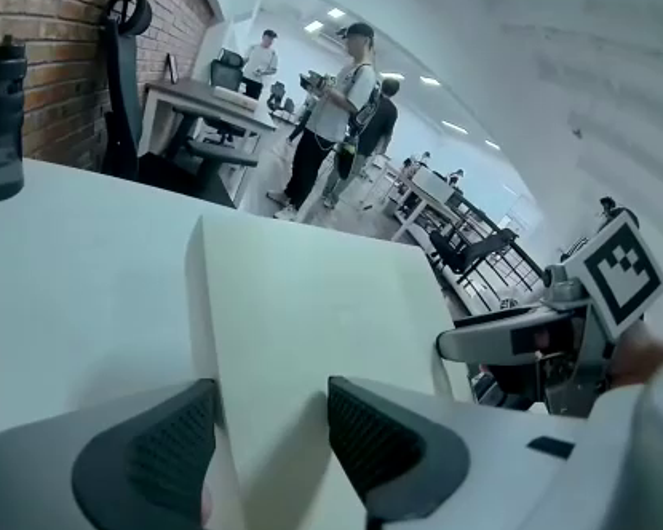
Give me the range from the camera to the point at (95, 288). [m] The point at (95, 288) sits 0.173 m from the camera.
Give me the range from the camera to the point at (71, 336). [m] The point at (71, 336) sits 0.132 m from the camera.
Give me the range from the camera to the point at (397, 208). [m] The point at (397, 208) sits 4.259 m from the camera.
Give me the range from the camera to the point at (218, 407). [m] The point at (218, 407) sits 0.095 m from the camera.
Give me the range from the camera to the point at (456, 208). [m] The point at (456, 208) sits 3.658 m from the camera.
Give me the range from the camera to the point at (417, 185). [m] The point at (417, 185) sits 3.170 m from the camera.
